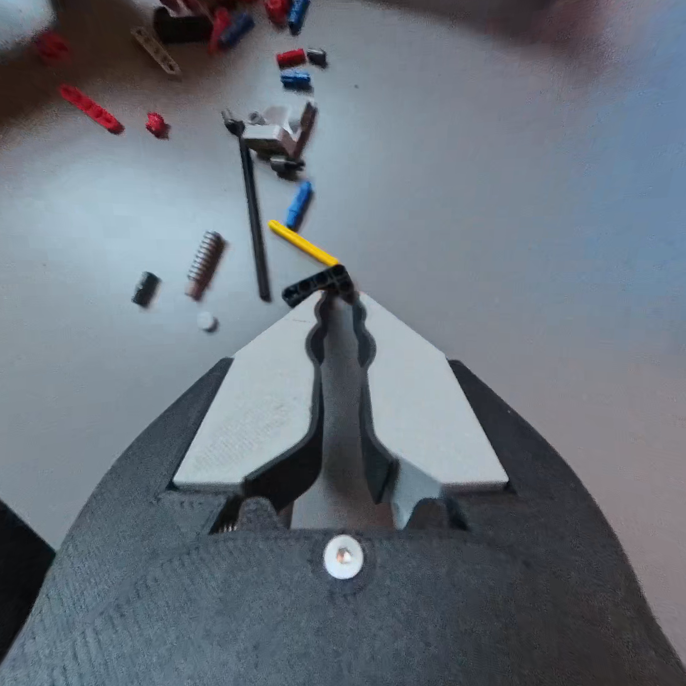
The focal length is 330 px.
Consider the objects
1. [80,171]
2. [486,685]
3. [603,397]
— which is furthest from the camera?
[80,171]

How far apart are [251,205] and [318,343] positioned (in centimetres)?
9.1

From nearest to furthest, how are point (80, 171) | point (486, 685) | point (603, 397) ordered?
1. point (486, 685)
2. point (603, 397)
3. point (80, 171)

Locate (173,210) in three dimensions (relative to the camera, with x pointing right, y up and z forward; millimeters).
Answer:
(-86, 67, 165)

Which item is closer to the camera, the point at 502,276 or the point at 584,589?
the point at 584,589

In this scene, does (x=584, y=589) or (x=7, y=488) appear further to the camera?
(x=7, y=488)

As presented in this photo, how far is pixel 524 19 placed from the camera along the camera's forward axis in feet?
0.560

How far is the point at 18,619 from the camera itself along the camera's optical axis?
18.7 centimetres

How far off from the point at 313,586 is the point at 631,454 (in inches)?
5.97

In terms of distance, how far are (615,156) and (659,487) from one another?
14.9 cm

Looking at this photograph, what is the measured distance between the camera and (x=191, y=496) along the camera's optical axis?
0.063 meters

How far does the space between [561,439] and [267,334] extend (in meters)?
0.127

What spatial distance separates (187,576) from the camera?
1.93 inches

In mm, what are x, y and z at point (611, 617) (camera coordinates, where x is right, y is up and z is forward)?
(38, -38, 49)

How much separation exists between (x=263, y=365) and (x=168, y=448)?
0.101 ft

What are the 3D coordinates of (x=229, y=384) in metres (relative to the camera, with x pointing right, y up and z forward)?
(-0.029, -0.011, 0.087)

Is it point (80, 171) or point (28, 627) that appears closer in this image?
point (28, 627)

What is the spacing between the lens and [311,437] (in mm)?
73

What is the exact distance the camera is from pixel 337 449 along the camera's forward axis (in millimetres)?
145

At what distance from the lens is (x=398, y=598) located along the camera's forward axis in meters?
0.047

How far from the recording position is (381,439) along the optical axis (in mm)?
74

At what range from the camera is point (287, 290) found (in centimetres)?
15.0

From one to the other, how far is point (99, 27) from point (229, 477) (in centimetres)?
26.6
